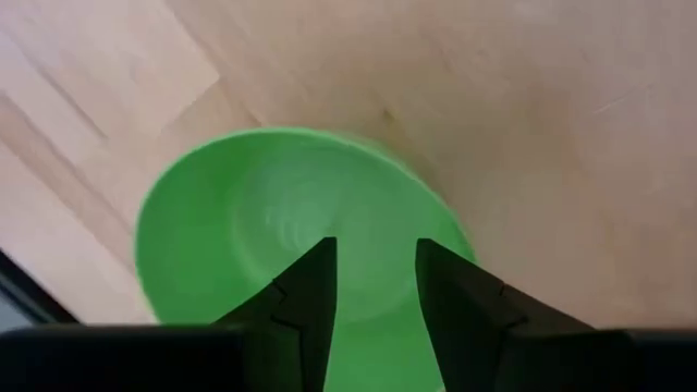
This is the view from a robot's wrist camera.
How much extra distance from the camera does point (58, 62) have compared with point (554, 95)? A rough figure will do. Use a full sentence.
Relative to the camera, point (58, 62) is deeper than point (554, 95) by 1 inch.
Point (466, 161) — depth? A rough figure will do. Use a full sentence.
From the look of it, point (466, 161) is 5 inches from the camera.
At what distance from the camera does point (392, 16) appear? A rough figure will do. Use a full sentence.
In this image, the depth of point (392, 16) is roughly 5 inches.
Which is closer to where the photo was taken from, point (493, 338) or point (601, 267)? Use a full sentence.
For point (493, 338) versus point (601, 267), closer to the camera is point (493, 338).
